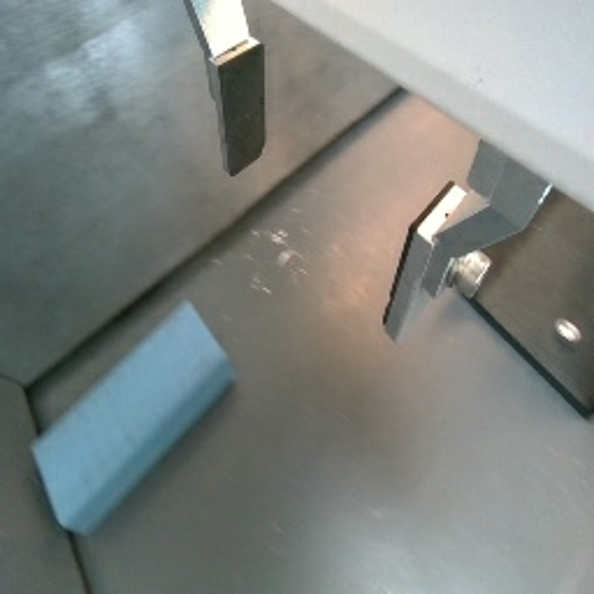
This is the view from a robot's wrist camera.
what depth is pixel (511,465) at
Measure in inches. 7.7 in
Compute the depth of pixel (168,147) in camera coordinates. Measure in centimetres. 24.9 cm
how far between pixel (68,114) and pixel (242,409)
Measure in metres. 0.175 m
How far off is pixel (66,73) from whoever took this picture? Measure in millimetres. 223 mm
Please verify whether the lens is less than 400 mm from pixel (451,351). yes
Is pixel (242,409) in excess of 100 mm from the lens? yes
